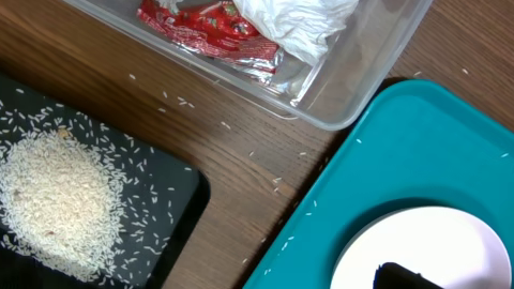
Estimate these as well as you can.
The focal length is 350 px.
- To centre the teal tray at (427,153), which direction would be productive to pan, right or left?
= right
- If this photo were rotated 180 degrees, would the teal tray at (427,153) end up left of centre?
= yes
